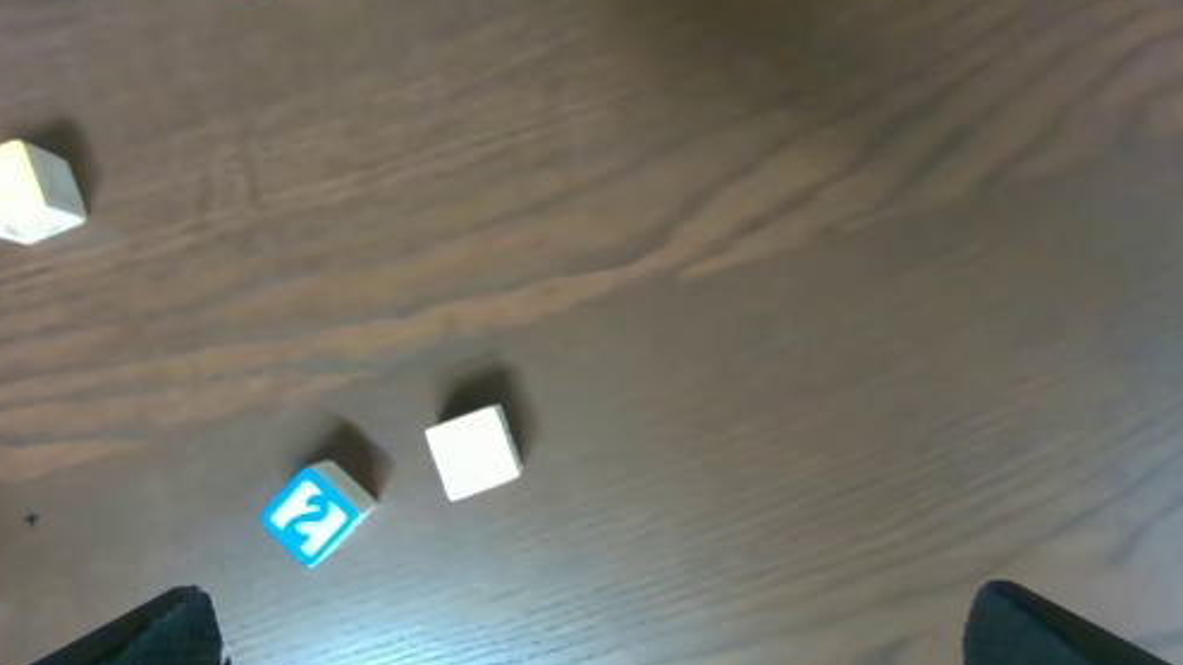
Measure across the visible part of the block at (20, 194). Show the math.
Actual span ≈ 4.0 cm
Opposite edges: (0, 144), (39, 240)
Apparent span = √((39 - 0)² + (240 - 144)²) = 104 px
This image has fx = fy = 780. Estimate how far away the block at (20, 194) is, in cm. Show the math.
Distance = focal length × actual span / apparent span = 780 × 4.0 / 104 = 30.0 cm
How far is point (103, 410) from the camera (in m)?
0.336
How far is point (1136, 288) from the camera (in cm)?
35.1
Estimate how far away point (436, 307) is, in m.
0.342
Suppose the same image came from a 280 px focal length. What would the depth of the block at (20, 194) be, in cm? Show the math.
Distance = focal length × actual span / apparent span = 280 × 4.0 / 104 = 10.8 cm
